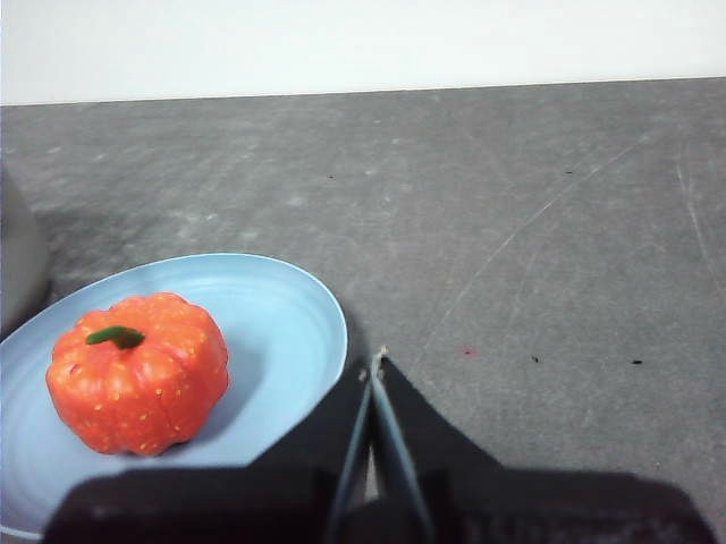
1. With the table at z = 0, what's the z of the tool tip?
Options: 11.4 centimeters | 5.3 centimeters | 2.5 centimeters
11.4 centimeters
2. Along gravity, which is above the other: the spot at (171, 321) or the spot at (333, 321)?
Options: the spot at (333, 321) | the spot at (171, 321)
the spot at (171, 321)
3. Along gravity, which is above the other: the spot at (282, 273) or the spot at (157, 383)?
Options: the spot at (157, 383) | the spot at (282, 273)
the spot at (157, 383)
